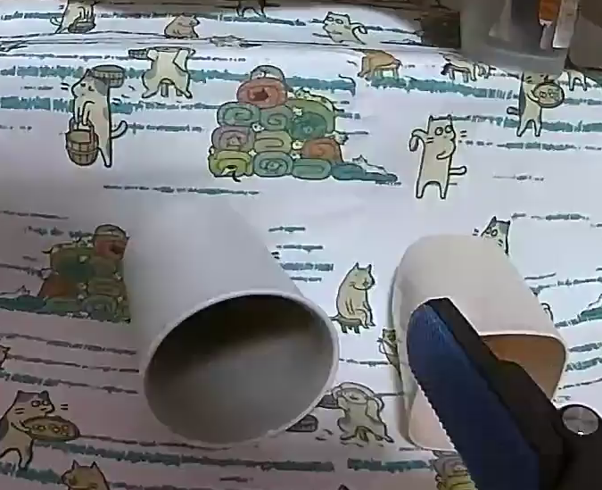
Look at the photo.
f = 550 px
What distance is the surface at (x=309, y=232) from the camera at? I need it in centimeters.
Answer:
32.1 centimeters
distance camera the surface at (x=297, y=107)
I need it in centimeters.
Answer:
28.7 centimeters
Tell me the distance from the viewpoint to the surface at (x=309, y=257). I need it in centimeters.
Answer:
32.8 centimeters
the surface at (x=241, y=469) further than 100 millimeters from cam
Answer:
Yes
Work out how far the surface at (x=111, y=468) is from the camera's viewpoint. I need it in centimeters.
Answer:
20.9 centimeters
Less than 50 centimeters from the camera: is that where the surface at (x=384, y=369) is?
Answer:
Yes
